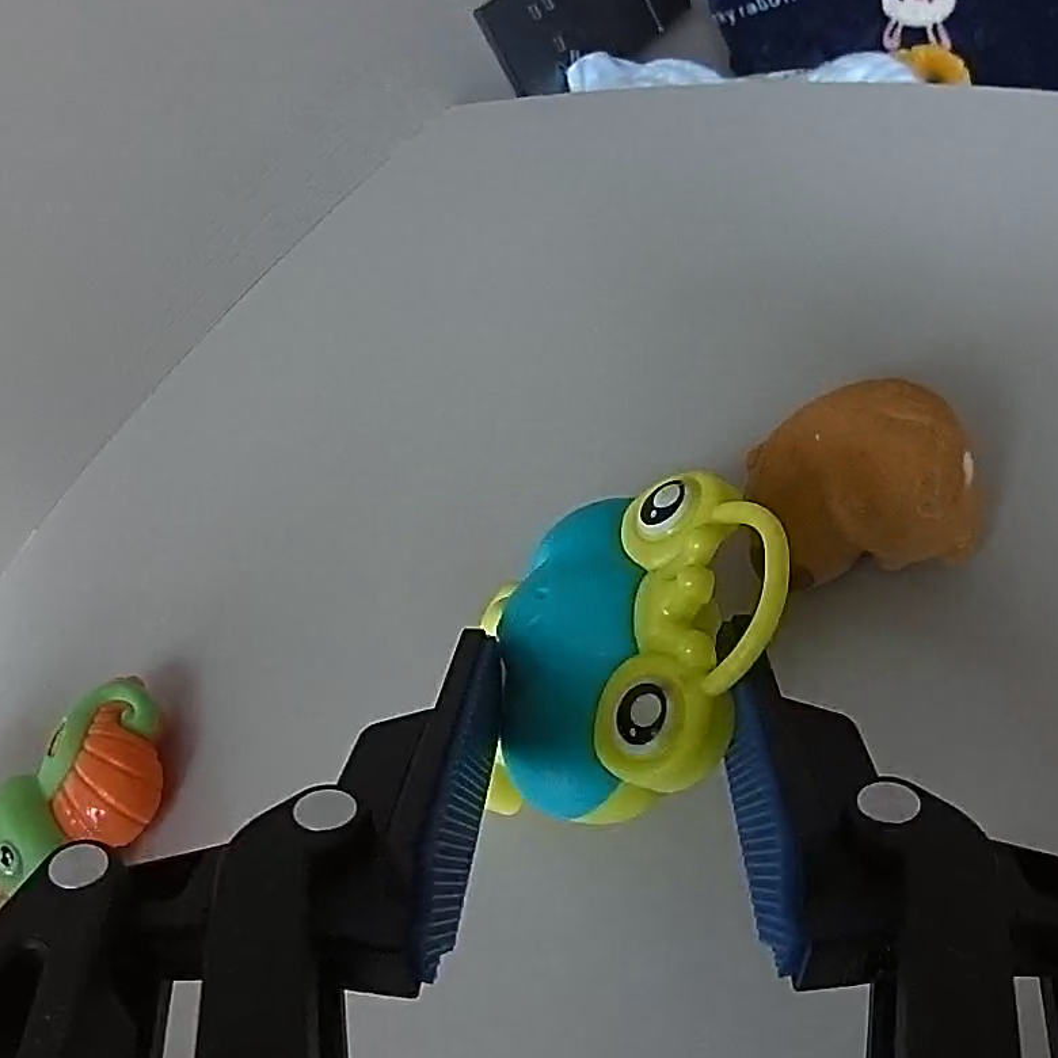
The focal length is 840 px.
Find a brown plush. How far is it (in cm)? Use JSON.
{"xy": [880, 480], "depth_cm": 13.5}
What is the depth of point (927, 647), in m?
0.140
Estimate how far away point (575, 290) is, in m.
0.259
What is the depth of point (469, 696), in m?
0.104
